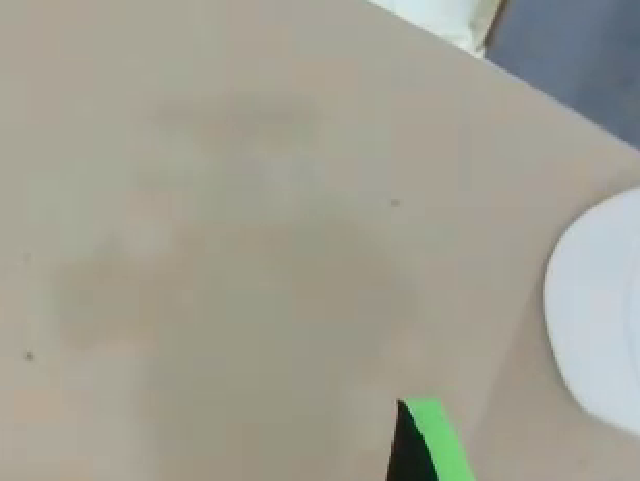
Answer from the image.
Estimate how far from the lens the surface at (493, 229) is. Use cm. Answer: Somewhere near 41.4 cm.
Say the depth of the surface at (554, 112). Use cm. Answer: That's 42.1 cm.
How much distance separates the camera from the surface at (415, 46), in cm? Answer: That's 40.6 cm.
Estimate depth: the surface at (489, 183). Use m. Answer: That's 0.413 m.
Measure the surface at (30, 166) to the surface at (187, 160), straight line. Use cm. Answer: My estimate is 8.3 cm.
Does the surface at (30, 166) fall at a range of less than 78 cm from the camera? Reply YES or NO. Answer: YES
